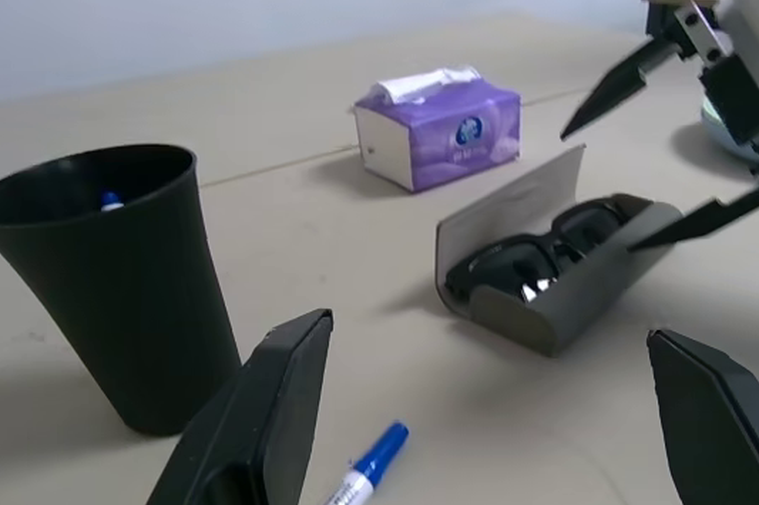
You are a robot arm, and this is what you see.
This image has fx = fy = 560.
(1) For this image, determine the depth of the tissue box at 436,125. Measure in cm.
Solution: 46.1 centimetres.
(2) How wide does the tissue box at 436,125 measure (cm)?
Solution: 10.0 centimetres.
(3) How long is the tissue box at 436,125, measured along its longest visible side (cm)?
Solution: 15.1 centimetres.
